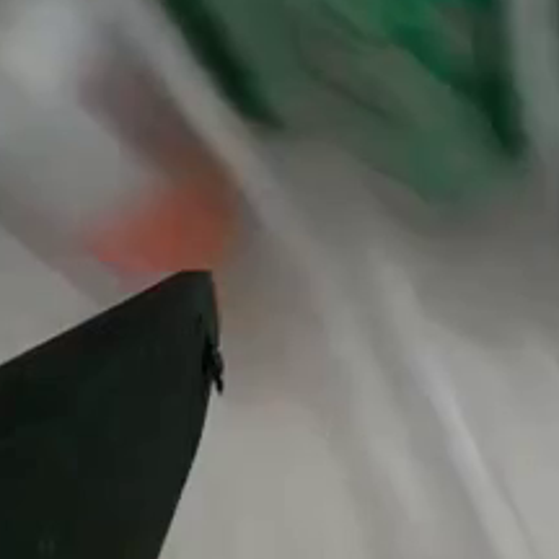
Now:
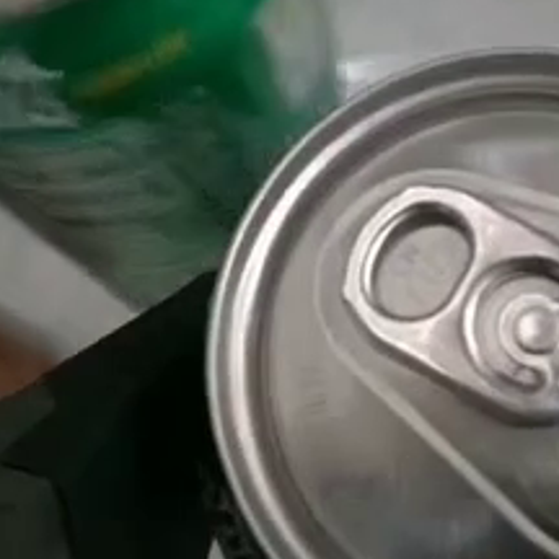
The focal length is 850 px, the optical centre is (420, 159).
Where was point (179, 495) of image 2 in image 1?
on the gripper
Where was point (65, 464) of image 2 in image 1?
on the gripper
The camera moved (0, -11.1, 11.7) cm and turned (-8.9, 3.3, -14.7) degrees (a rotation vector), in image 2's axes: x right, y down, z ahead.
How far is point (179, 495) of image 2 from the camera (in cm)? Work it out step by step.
Same point in image 1: it moves with the camera, so can't triangulate
Depth ≈ 8.3 cm
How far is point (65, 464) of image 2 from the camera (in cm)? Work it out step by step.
Same point in image 1: it moves with the camera, so can't triangulate
Depth ≈ 6.3 cm
